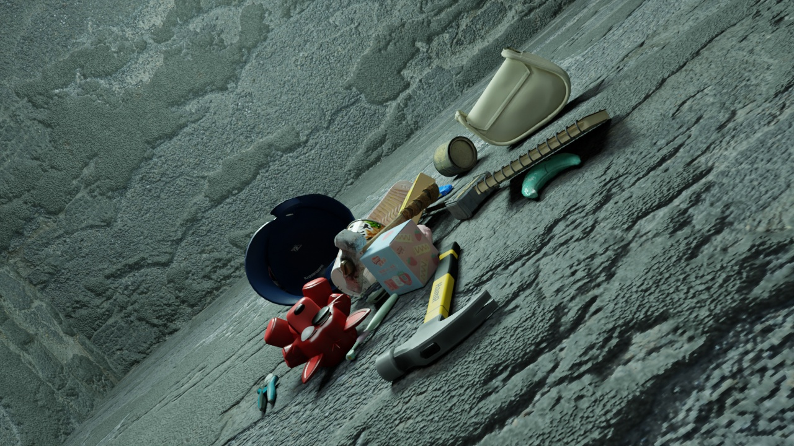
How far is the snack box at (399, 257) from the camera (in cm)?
98.5
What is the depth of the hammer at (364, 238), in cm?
111.1
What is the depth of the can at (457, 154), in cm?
144.1
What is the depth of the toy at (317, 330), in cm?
97.3
